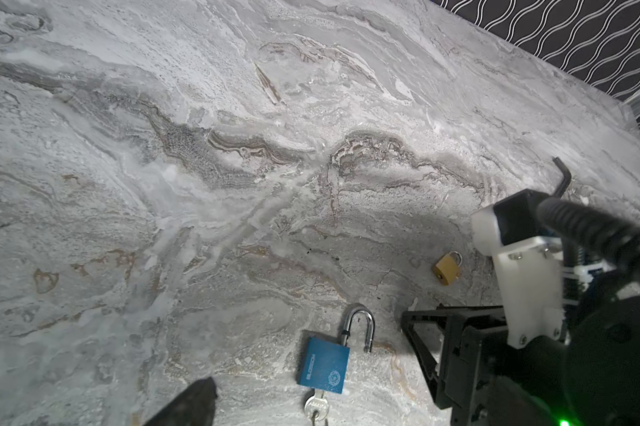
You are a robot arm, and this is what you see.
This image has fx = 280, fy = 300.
Query: To bring the brass padlock at (446, 267) to the blue padlock at (323, 365), should the robot move it toward the left or the right side of the image?
Result: left
Query: In the photo, is the silver key at (317, 406) further right or further left than the brass padlock at (446, 267)?
Result: left
Query: Say whether the brass padlock at (446, 267) appears up or down from the silver key at (317, 406) in the image.
Result: up
Query: In screen terms, is the brass padlock at (446, 267) up or down from the blue padlock at (323, 365)?
Result: up
